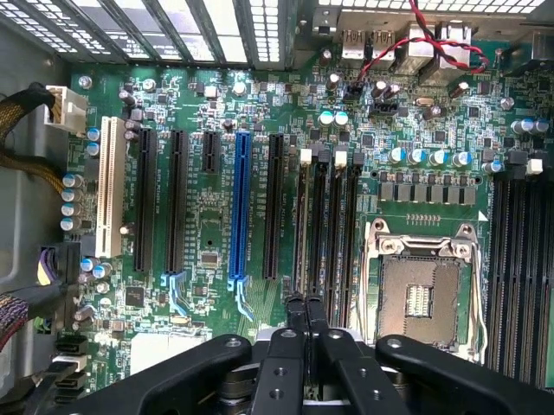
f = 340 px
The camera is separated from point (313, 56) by 216 mm.
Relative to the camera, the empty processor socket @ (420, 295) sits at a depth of 215 mm.
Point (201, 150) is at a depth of 218 mm.
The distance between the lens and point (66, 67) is 216 mm.
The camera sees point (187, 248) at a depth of 219 mm.
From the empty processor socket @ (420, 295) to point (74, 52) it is 261 mm.
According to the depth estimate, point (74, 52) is 204 mm from the camera.
